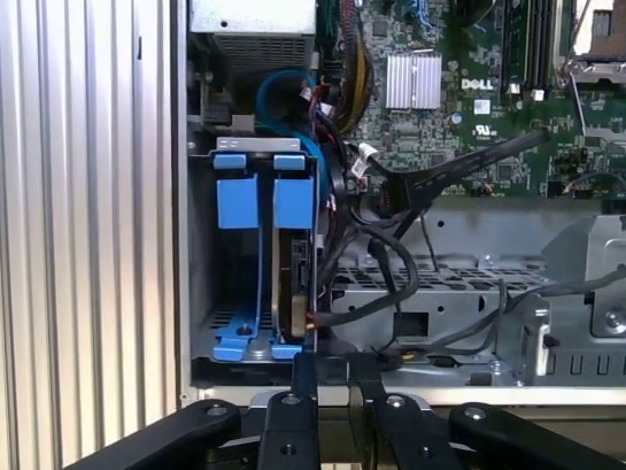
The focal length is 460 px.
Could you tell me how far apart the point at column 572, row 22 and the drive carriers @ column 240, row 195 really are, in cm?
31.9 cm
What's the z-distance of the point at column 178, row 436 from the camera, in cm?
9.6 cm
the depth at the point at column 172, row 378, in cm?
40.7 cm
